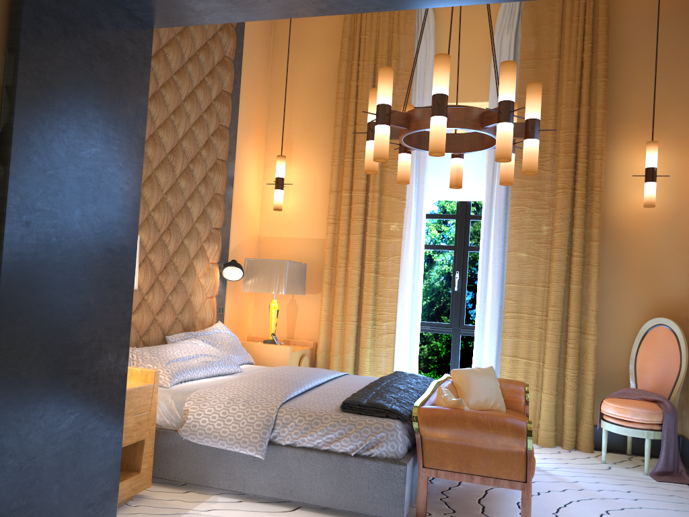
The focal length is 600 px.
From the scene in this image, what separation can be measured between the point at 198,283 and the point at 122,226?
9.20ft

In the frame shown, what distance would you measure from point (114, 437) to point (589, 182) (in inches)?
170

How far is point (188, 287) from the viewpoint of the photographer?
4666 millimetres

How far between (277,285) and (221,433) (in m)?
2.10

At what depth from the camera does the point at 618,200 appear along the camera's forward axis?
5.10 meters

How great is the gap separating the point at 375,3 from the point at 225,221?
359 centimetres

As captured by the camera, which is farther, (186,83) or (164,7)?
(186,83)

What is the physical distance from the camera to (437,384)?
12.9 ft

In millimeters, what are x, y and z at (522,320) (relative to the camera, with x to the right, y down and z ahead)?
(1535, 429, 5146)

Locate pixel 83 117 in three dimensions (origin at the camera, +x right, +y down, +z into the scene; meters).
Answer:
(-0.81, -0.48, 1.86)

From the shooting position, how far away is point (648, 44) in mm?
5092

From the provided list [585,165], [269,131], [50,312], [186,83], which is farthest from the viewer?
[269,131]

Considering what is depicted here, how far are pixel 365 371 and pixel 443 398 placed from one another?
2.17 metres

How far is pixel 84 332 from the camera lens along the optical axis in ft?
6.29

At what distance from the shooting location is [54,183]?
176 centimetres

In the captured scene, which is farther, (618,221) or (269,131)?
(269,131)

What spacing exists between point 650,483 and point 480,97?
3.46 meters

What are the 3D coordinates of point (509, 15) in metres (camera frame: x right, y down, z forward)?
(1.48, -2.29, 5.35)

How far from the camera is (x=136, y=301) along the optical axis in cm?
403

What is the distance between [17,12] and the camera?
1.62m

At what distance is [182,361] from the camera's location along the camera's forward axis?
12.9ft

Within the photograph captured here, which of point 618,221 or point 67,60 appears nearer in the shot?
point 67,60

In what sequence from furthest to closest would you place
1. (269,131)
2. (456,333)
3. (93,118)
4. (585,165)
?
(269,131) → (456,333) → (585,165) → (93,118)
